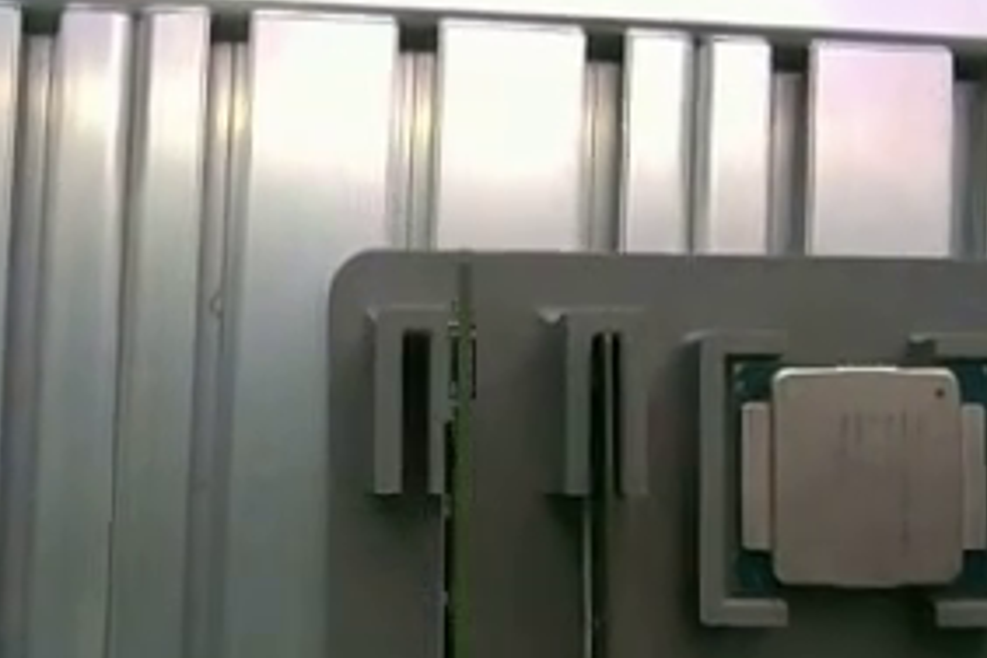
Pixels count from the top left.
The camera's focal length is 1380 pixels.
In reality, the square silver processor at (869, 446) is 3.8 centimetres wide.
